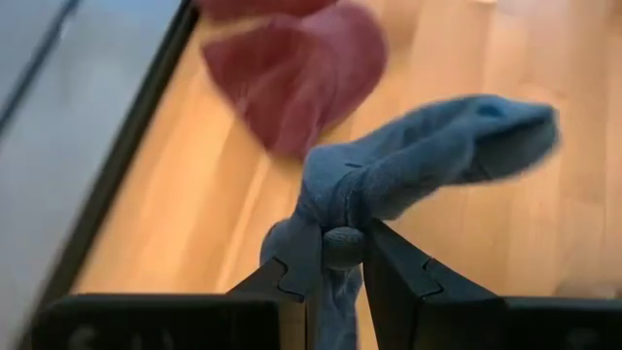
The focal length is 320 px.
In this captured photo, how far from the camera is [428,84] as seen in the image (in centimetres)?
38.8

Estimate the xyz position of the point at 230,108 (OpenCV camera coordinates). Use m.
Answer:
(-0.102, -0.086, 0.387)

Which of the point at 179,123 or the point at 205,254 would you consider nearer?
the point at 205,254

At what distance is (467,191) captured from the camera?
34.6cm

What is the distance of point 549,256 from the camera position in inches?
12.70

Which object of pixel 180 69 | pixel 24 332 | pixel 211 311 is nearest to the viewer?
pixel 211 311

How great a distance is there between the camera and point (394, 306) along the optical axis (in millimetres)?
72

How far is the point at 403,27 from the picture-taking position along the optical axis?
0.415 meters

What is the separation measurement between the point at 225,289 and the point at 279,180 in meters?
0.128

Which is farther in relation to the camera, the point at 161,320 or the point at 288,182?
the point at 288,182

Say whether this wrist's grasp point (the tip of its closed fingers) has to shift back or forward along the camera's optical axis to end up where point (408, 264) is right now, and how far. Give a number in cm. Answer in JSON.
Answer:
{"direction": "back", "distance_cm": 3.9}

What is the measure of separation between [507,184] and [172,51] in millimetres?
436

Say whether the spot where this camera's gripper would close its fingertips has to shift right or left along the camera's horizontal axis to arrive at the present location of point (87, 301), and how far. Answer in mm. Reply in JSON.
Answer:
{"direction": "left", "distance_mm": 35}

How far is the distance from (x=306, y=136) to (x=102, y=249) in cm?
25.4

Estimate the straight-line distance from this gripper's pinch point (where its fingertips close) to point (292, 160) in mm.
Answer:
259

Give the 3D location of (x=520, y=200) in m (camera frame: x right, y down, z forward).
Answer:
(0.226, 0.025, 0.341)

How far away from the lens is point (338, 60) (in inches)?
13.71

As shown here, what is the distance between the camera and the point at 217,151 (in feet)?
1.214

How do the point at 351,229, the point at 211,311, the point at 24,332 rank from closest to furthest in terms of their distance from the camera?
the point at 211,311 → the point at 351,229 → the point at 24,332

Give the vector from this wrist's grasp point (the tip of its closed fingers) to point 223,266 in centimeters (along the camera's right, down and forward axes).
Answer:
(-10.6, 7.4, 22.1)

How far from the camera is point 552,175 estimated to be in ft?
1.141

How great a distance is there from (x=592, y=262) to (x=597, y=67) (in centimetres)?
24.3

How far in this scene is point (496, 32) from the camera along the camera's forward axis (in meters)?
0.407

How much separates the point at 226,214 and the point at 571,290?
0.363m

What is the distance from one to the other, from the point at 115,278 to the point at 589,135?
1.815 feet

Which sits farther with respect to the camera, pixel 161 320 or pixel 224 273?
pixel 224 273

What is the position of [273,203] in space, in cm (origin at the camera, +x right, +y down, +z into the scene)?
(-4.4, 2.8, 34.9)
